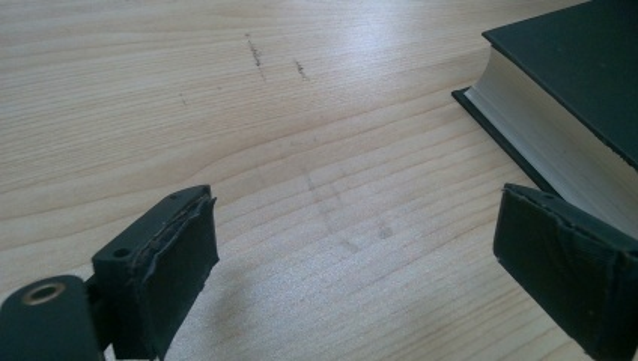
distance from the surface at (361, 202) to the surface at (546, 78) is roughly 0.089 metres
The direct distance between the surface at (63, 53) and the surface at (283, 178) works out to 0.143 metres.
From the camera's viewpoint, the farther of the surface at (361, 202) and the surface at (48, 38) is the surface at (48, 38).
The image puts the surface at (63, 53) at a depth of 0.175 metres.
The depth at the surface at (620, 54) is 0.141 metres.
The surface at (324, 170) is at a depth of 0.147 metres.
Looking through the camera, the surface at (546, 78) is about 0.129 metres away.
